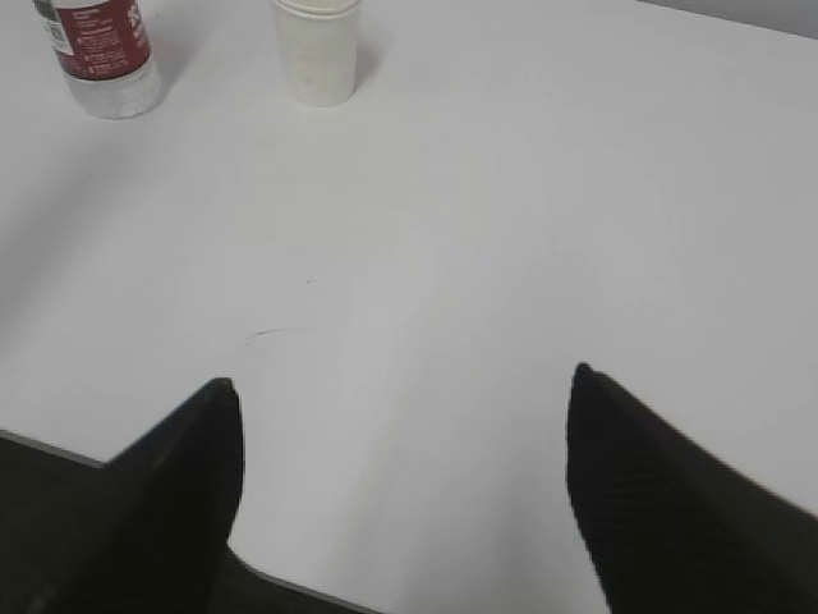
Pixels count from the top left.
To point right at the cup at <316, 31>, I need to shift 5.7 centimeters to the left and 5.1 centimeters up.
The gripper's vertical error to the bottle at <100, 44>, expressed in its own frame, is 4.3 centimeters up.
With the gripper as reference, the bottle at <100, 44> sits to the left.
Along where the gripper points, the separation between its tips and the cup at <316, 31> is 39.5 centimeters.
